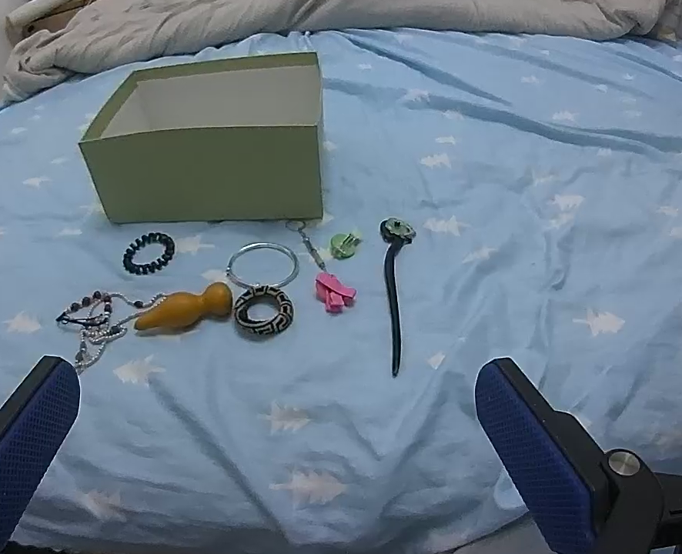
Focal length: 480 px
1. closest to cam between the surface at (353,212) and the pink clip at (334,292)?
The pink clip at (334,292).
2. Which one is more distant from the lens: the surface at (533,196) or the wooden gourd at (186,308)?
The surface at (533,196).
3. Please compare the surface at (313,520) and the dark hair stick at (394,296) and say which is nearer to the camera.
The surface at (313,520).
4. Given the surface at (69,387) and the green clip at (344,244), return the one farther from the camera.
The green clip at (344,244).
